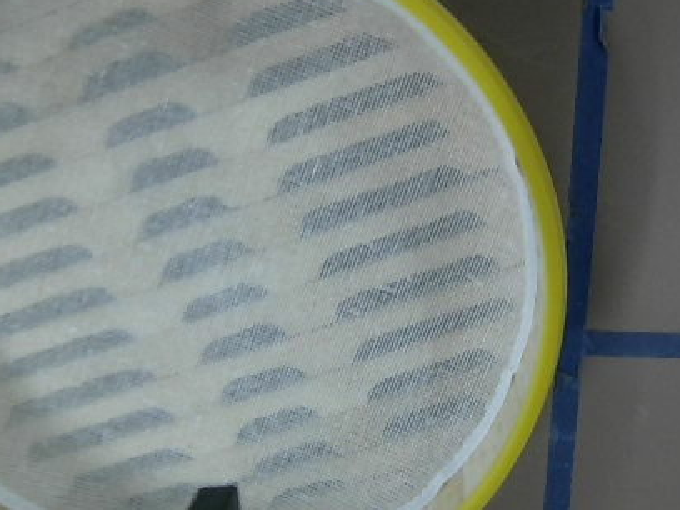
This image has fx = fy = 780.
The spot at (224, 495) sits 14 cm from the camera.
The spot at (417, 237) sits 25 cm from the camera.
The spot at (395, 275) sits 26 cm from the camera.
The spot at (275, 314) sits 26 cm from the camera.
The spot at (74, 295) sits 27 cm from the camera.
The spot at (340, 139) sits 25 cm from the camera.
